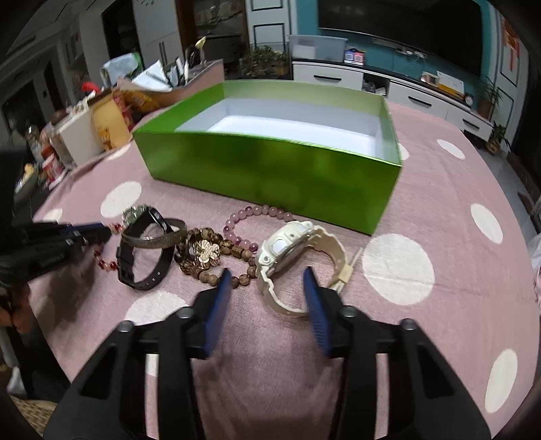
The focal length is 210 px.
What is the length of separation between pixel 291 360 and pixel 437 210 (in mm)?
216

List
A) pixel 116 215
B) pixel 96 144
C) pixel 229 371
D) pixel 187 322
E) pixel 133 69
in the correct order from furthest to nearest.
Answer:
pixel 133 69, pixel 96 144, pixel 116 215, pixel 229 371, pixel 187 322

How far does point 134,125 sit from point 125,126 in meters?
0.09

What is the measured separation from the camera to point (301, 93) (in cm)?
27.8

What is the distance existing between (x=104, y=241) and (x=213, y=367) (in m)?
0.18

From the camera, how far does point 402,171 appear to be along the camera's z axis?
22.6 cm

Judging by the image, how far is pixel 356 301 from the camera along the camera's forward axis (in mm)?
132

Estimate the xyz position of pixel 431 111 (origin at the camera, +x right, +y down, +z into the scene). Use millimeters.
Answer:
(1415, -940, 1191)

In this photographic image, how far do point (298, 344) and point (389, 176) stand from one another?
0.412 feet

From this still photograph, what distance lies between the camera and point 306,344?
0.12 m

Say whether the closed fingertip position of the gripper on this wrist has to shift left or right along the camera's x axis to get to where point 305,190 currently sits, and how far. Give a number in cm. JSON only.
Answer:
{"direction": "right", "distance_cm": 2.9}

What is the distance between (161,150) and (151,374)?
21.1 cm

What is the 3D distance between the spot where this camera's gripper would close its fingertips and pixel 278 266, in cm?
1.0

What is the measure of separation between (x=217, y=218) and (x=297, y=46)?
6.007ft

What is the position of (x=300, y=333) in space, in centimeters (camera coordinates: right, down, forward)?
(2.2, 7.5, 12.2)

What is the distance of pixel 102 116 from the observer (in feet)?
0.93

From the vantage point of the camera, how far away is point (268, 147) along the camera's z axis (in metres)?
0.14

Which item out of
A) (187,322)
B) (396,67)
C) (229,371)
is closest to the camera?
(187,322)

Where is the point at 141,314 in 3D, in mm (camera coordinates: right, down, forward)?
(-102, 76, 133)

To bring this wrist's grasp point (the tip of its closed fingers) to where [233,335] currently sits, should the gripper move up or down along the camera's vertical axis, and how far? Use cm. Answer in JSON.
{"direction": "down", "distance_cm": 4.1}

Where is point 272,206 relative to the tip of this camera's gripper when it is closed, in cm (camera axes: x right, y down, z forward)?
(0.3, -4.9, 6.2)

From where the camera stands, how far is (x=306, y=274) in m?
0.12

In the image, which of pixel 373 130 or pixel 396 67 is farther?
pixel 396 67

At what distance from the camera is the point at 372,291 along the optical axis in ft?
0.44

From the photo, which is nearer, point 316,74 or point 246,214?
point 246,214

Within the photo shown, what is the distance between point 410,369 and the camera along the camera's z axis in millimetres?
42

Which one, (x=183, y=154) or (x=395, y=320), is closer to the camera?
(x=395, y=320)
